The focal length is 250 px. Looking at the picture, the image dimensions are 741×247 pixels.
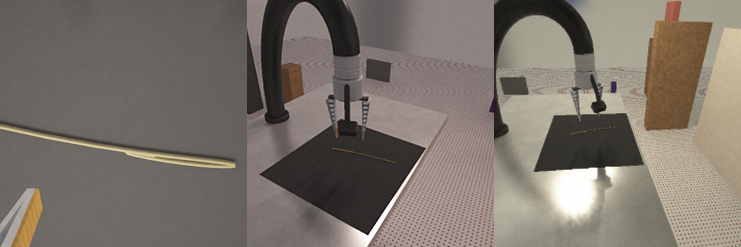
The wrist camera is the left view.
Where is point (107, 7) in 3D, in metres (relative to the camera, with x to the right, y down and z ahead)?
(-0.008, -0.060, 0.130)

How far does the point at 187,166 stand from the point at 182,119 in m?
0.039

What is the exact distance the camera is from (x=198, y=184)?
18.5 centimetres

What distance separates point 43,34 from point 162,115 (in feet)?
0.278

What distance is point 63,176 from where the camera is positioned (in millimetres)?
183

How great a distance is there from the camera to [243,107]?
0.156m

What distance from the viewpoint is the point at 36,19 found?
133mm

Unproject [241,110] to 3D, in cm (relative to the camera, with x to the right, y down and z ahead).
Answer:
(7.4, -0.8, 15.7)

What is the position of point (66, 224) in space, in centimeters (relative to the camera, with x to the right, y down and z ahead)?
(-4.7, 8.4, 20.6)

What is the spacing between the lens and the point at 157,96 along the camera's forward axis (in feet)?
0.501

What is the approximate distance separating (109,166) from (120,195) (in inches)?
1.14

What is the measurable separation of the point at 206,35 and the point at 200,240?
169mm

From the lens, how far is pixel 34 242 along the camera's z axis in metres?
0.217

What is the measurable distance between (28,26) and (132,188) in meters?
0.128

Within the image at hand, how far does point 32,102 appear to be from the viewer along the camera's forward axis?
0.509ft

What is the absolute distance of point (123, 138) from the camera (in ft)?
0.548

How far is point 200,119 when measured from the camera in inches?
6.29
